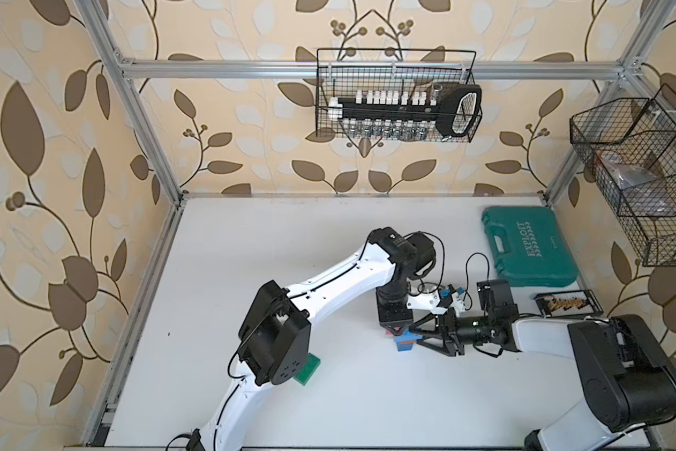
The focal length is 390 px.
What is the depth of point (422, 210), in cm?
120.1
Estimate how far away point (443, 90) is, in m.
0.800
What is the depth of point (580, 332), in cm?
50.2
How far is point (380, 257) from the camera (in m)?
0.623
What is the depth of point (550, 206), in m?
1.256
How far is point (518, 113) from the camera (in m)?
1.040
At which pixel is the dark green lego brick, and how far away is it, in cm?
(311, 363), 88.2 cm
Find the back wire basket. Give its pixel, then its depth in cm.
(340, 73), 92.6 cm
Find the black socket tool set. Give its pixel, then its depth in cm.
(444, 110), 84.8 cm
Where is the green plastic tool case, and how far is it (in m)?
(530, 247), 1.036 m
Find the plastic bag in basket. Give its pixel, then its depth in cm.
(641, 191), 71.0 cm
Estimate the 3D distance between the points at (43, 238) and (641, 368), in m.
0.965
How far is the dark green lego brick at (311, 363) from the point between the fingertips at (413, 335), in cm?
23.7
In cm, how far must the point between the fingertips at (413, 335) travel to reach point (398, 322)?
14.8
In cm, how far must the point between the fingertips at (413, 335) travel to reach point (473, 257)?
21.7
